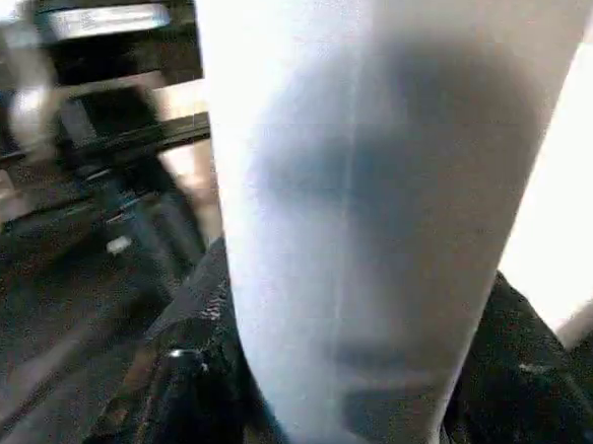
- Find a tube and give the pixel. Format: JSON
- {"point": [369, 211]}
- Guess how far the surface at (354, 322) is from the lens. I need it in centimeters. Format: JSON
- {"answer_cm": 5.5}
